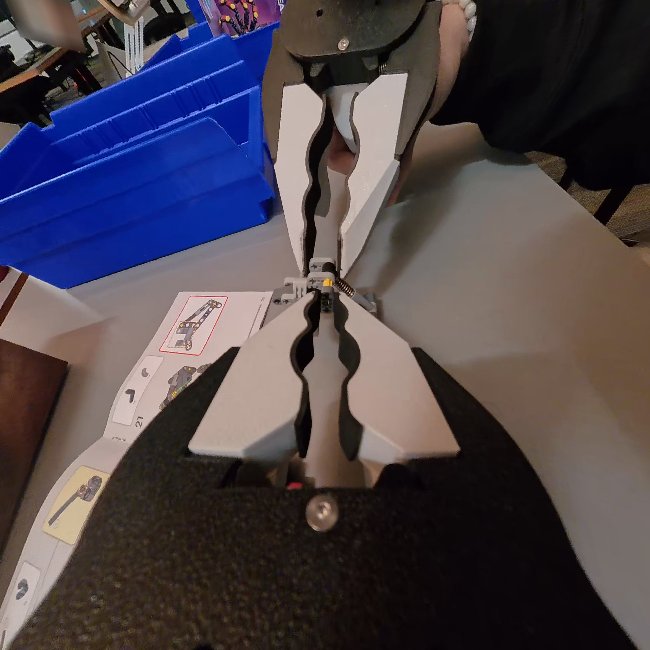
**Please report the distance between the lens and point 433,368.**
approx. 8.8 cm

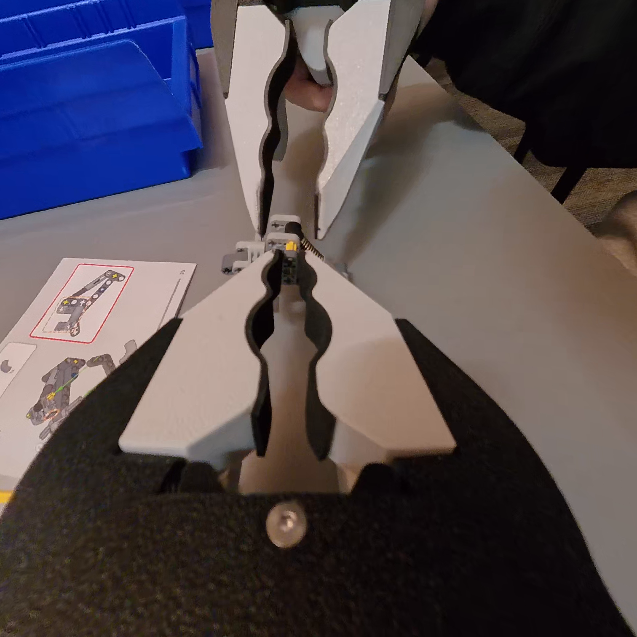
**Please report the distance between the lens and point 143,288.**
approx. 21.0 cm

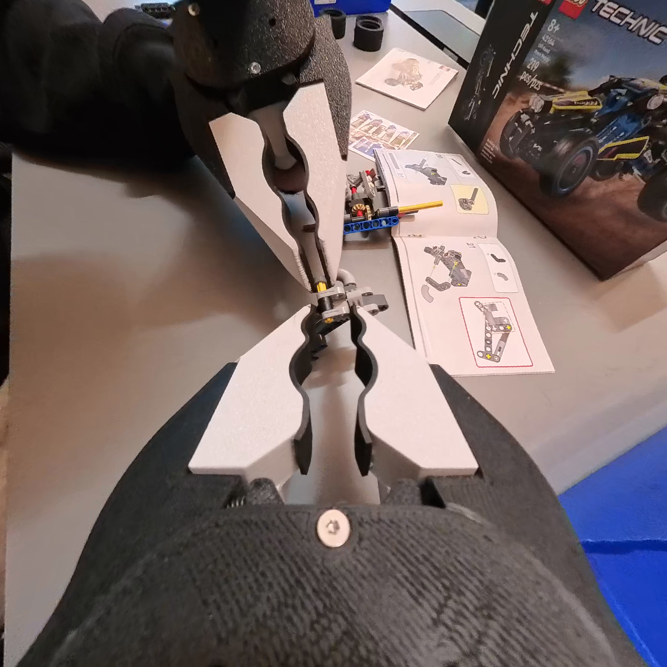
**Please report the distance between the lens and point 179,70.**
approx. 14.7 cm

